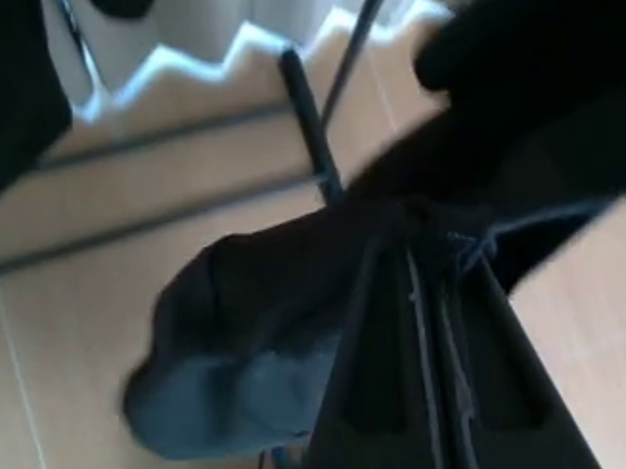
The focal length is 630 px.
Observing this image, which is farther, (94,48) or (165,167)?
(165,167)

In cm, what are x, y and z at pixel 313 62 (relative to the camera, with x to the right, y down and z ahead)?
(0.4, -37.8, 140.9)

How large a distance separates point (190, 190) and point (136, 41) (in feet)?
0.963

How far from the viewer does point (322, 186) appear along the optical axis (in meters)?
1.332

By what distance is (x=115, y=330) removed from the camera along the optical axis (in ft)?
4.022

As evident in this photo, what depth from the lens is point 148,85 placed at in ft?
4.412

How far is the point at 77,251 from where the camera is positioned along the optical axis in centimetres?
124.9

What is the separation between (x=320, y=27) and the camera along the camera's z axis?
54.28 inches

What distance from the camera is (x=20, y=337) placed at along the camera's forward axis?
120.0cm

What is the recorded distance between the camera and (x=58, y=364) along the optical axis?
3.930 feet

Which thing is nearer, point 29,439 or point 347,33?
point 29,439

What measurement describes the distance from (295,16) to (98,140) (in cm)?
46.1

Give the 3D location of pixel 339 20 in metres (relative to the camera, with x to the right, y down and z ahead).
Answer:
(0.064, -0.478, 1.430)

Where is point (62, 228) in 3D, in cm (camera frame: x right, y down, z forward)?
(-47.6, -0.9, 125.4)

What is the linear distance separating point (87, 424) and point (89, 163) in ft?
1.645

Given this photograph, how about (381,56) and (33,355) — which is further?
(381,56)

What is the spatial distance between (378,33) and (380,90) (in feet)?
0.424

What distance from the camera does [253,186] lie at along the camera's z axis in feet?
4.349

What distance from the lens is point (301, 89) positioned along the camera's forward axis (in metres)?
1.361

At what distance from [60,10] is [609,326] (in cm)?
123.9

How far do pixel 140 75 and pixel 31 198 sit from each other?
327mm
